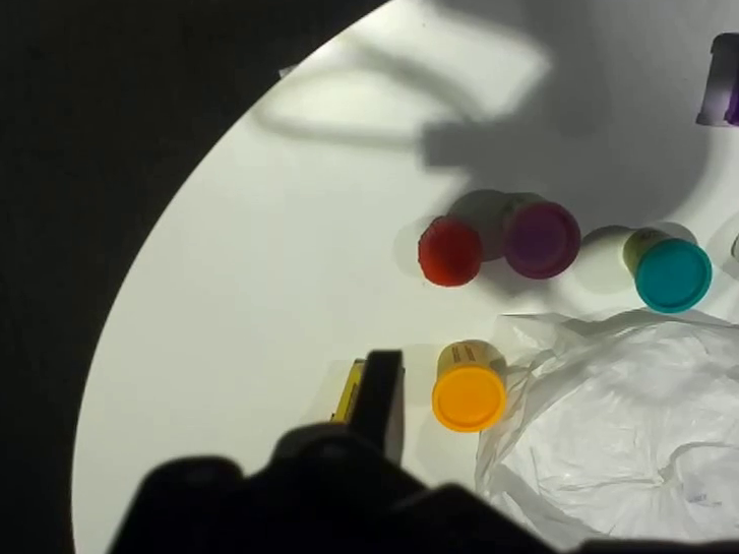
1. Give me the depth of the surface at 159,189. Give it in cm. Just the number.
137.5
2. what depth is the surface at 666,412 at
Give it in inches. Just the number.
22.0
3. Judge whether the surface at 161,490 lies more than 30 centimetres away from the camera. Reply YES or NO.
NO
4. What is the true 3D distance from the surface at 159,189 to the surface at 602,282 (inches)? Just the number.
39.9
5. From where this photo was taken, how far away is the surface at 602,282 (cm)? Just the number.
52.9
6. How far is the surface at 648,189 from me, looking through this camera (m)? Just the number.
0.505
